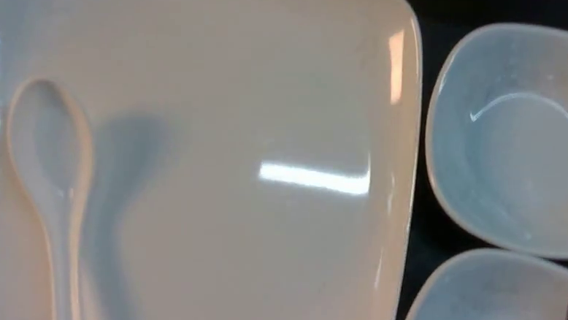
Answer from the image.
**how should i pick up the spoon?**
grip it gently by the handle and lift it straight up.

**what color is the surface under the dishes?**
black or very dark

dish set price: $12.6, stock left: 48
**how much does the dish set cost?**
$12.6

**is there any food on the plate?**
no, it's empty

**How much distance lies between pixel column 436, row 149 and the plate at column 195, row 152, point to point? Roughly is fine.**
~13 centimetres

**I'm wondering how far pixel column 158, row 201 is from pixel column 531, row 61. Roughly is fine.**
~22 centimetres

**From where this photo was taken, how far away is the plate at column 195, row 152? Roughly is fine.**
~38 centimetres

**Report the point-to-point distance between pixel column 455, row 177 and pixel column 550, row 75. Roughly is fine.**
~9 centimetres

